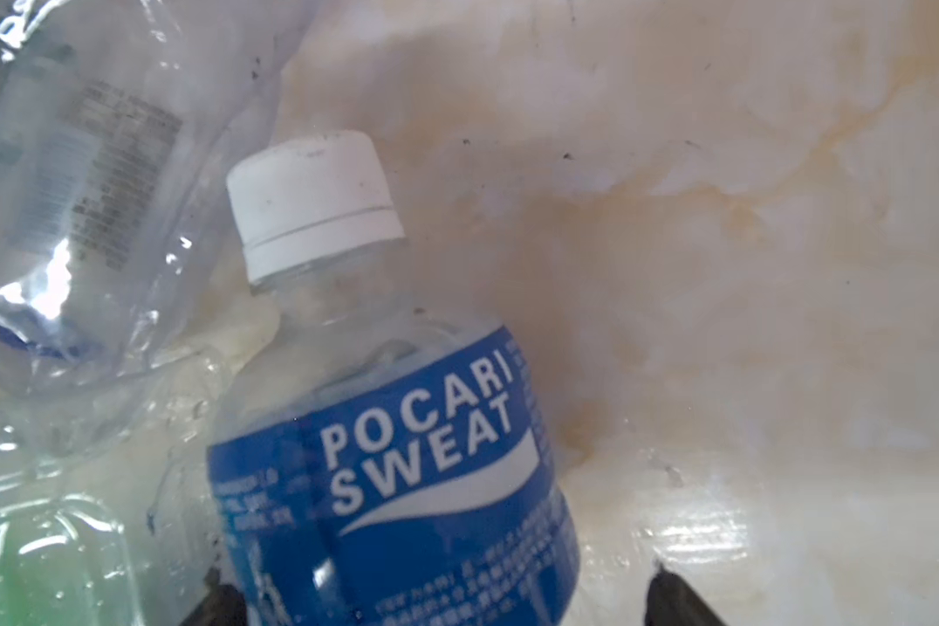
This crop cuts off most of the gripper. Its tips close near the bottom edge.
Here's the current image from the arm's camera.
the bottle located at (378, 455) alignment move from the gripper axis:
1.2 centimetres left, 2.3 centimetres up
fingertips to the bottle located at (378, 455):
2.7 centimetres
